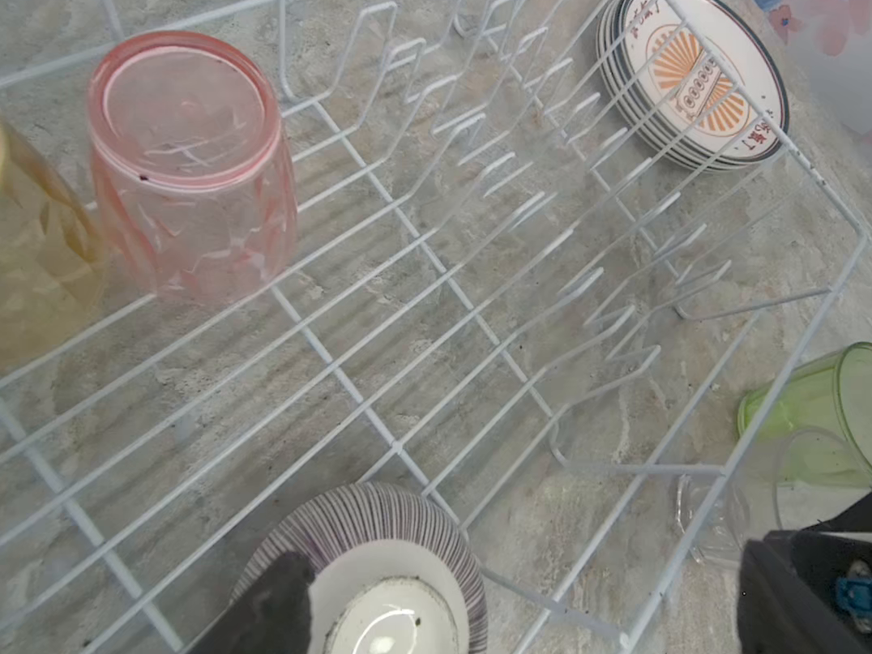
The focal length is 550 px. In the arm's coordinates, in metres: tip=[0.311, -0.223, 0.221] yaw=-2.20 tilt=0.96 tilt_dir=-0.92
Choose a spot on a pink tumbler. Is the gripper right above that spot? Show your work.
Pink tumbler: pixel (193, 164)
Spot straight below the gripper: (372, 560)
Error right in the picture ~ -0.082 m
Error up in the picture ~ 0.122 m
Picture right, in the arm's axes = (cos(yaw), sin(yaw)) = (cos(-2.20), sin(-2.20)) = (-0.589, -0.808)
Picture up, in the arm's axes = (-sin(yaw), cos(yaw)) = (0.808, -0.589)
Move = error right * picture right + error up * picture up = -0.082 * (-0.589, -0.808) + 0.122 * (0.808, -0.589) = (0.147, -0.006) m
Target = tip + move = (0.311, -0.223) + (0.147, -0.006) = (0.458, -0.229) m
Distance to move = sqrt(0.147**2 + (-0.006)**2) = 0.147 m
Lined up (within 0.02 m)? 0.147 >= 0.02, so no
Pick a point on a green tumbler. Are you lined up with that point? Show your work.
Green tumbler: pixel (846, 430)
Spot straight below the gripper: (372, 560)
Error right in the picture ~ 0.268 m
Error up in the picture ~ 0.058 m
Picture right, in the arm's axes = (cos(yaw), sin(yaw)) = (cos(-2.20), sin(-2.20)) = (-0.589, -0.808)
Picture up, in the arm's axes = (-sin(yaw), cos(yaw)) = (0.808, -0.589)
Move = error right * picture right + error up * picture up = 0.268 * (-0.589, -0.808) + 0.058 * (0.808, -0.589) = (-0.111, -0.251) m
Target = tip + move = (0.311, -0.223) + (-0.111, -0.251) = (0.200, -0.474) m
Distance to move = sqrt((-0.111)**2 + (-0.251)**2) = 0.274 m
Lined up (within 0.02 m)? 0.274 >= 0.02, so no
